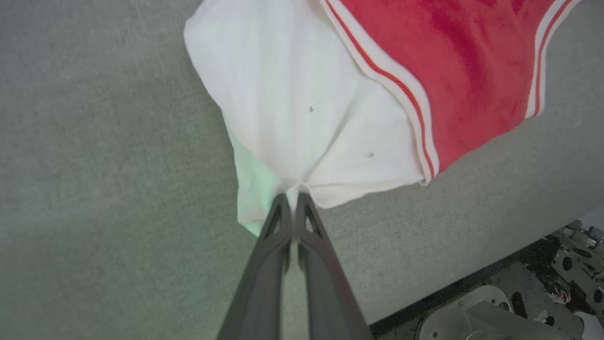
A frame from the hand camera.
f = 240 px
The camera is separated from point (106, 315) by 13.8 centimeters.
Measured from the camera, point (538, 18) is 16.6 centimeters away.
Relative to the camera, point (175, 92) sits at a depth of 13.8 centimeters.
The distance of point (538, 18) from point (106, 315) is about 34.9 centimeters.
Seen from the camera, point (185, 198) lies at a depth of 14.0 centimeters.
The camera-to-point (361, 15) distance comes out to 13.9 centimeters.
